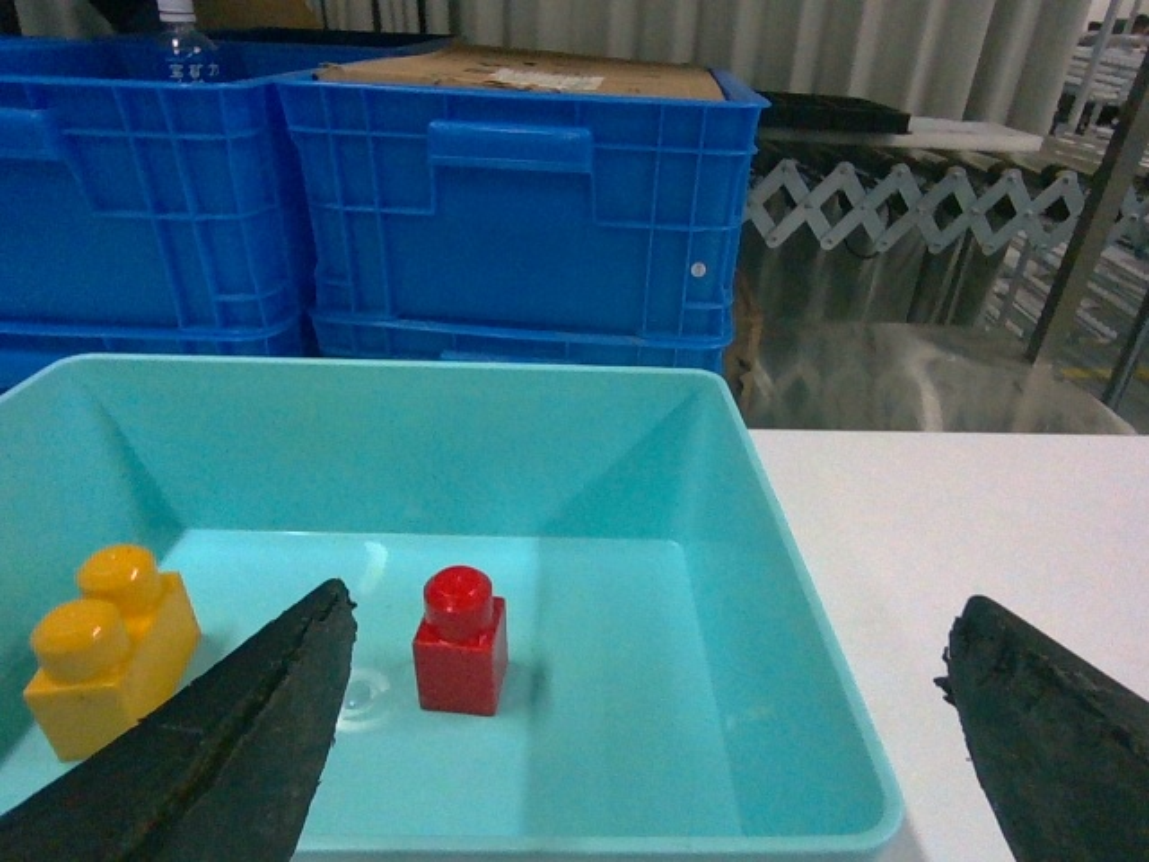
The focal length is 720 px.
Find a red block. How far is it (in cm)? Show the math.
Position in the image: (462, 643)
Endpoints: (460, 566), (460, 712)
Size in pixels = 712 − 566 = 146 px
Actual size ≈ 6.0 cm
Depth = focal length × actual size ÷ size in pixels = 720 × 6.0 ÷ 146 = 29.6 cm
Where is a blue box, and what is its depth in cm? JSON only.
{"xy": [817, 710], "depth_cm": 19.1}
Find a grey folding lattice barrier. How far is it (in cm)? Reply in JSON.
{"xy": [916, 205], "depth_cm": 123.9}
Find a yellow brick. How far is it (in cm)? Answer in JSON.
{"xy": [106, 649], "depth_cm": 24.6}
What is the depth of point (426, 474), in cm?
37.4
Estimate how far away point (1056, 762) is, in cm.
7.9
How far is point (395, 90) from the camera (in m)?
0.449
